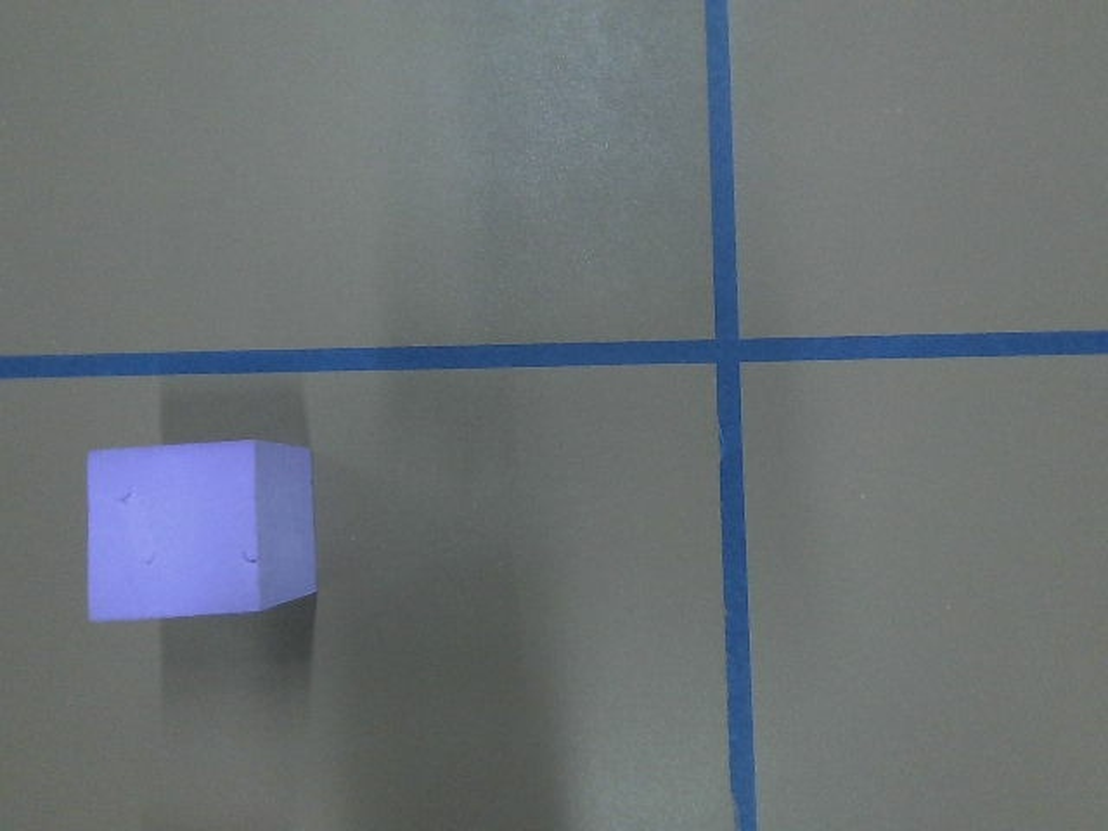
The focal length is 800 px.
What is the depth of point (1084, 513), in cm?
33.8
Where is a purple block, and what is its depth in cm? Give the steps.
Location: (201, 528)
Edge pixels: (88, 535), (311, 523)
Span in pixels = √((311 - 88)² + (535 - 523)²) = 223 px
True span ≈ 8.3 cm
Distance from the camera = focal length · true span / span in pixels = 800 · 8.3 / 223 = 29.8 cm
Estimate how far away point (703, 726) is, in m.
0.335
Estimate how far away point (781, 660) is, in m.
0.336
